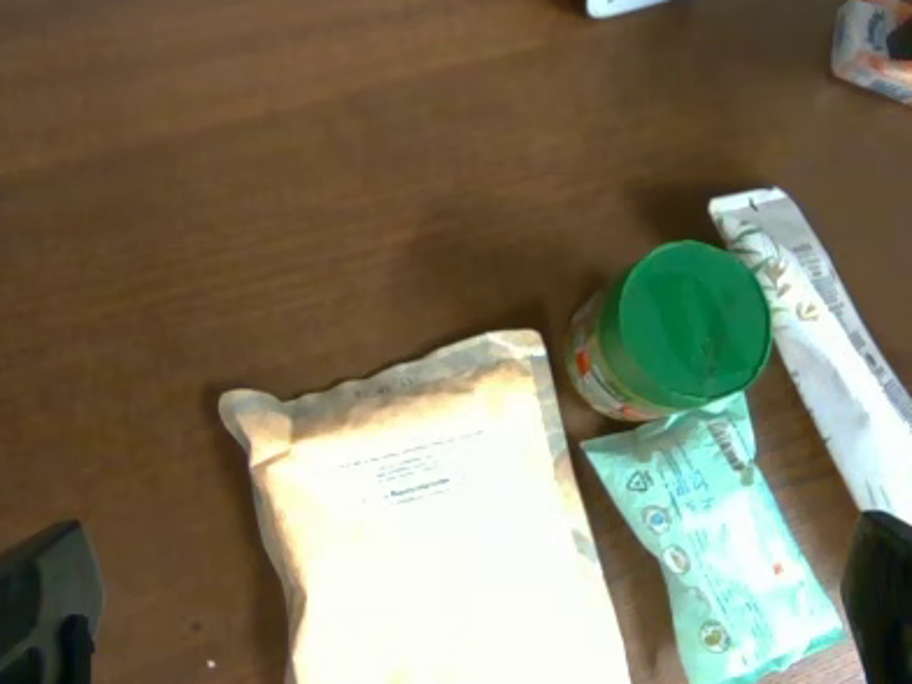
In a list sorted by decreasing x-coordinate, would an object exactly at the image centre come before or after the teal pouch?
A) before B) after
B
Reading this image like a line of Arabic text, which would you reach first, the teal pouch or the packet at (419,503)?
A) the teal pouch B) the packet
A
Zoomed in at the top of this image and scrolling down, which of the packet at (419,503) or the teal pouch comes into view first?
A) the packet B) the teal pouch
A
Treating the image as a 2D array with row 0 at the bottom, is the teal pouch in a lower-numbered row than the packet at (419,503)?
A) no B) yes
B
